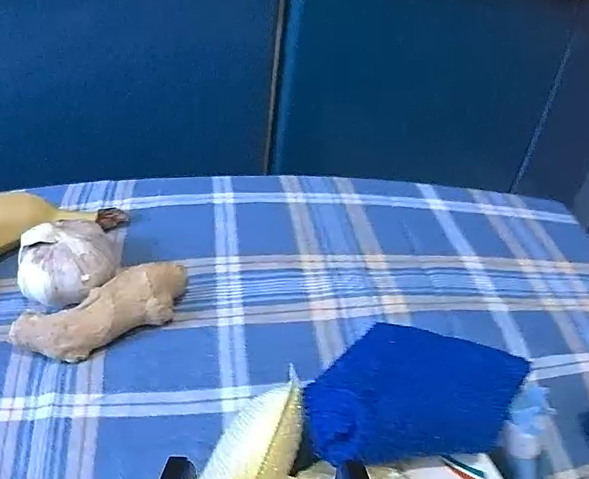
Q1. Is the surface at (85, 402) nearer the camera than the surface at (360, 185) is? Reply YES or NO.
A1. YES

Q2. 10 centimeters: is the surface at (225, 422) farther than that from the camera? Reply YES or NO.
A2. YES

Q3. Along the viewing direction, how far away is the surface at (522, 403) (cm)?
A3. 16.2

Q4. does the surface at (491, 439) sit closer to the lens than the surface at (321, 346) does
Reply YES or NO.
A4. YES

